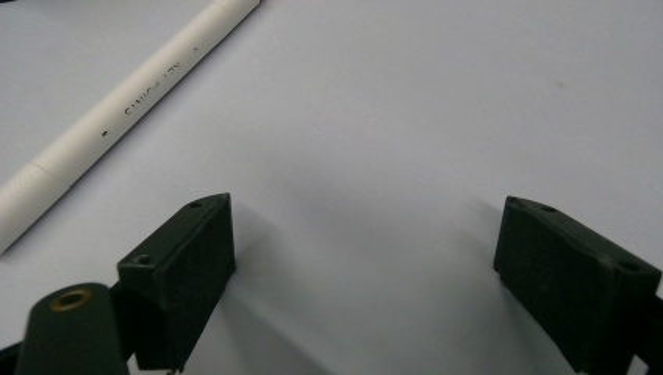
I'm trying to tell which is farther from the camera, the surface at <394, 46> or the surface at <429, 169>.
The surface at <394, 46> sits farther back.
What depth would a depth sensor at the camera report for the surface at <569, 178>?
Roughly 11.8 centimeters.
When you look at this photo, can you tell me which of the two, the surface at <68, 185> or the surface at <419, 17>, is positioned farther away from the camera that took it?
The farther one is the surface at <419, 17>.
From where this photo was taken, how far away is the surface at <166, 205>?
The depth is 11.2 centimeters.
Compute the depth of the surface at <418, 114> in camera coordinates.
13.0 centimeters.
